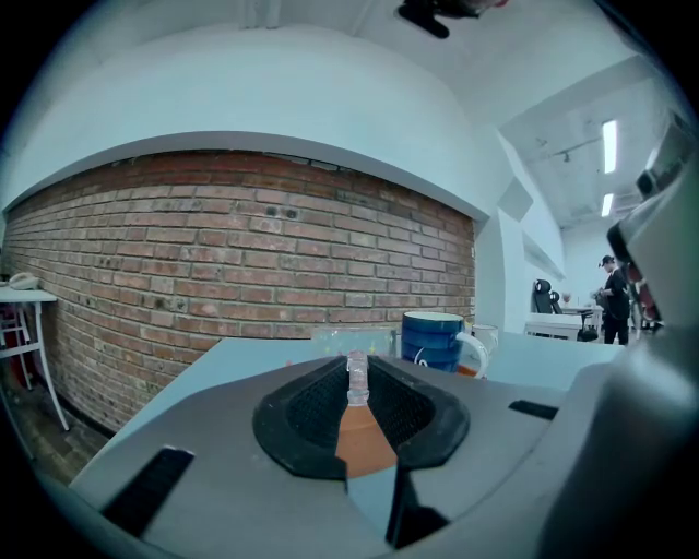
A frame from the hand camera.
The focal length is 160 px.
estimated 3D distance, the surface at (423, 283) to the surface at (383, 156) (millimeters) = 558
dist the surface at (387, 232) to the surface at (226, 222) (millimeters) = 608
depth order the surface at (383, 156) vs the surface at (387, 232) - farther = surface at (387, 232)
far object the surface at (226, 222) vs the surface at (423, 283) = surface at (423, 283)
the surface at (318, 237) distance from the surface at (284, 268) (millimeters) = 160
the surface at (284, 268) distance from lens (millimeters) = 526
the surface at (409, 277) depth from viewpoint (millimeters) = 699
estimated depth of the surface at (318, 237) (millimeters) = 572
